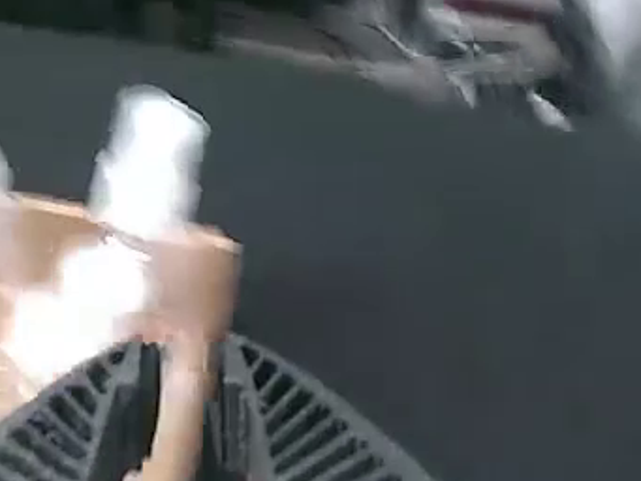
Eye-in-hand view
Q1. What's the distance to pixel (130, 46) from the camera position? Report lengths in inches. Format: JSON
A1. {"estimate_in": 18.5}

Q2. Need to know if pixel (450, 431) is further from the camera than pixel (359, 175). Format: JSON
A2. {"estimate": false}

Q3. How far does pixel (320, 331) lie from the point of view of this shot? Report lengths in inches. Format: JSON
A3. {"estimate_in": 14.4}

Q4. Does the camera see pixel (510, 393) from a shorter distance than pixel (495, 10)? Format: JSON
A4. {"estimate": true}

Q5. Work out how far pixel (450, 431) is from pixel (320, 331). Report lengths in inches. Format: JSON
A5. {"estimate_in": 2.6}

Q6. What's the z-distance of pixel (478, 25) from the camera? Report lengths in inches. Format: JSON
A6. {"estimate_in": 64.0}

Q7. Report the point-to-point distance between pixel (478, 25) and pixel (495, 10). Report lengths in inches. Format: JSON
A7. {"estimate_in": 1.6}

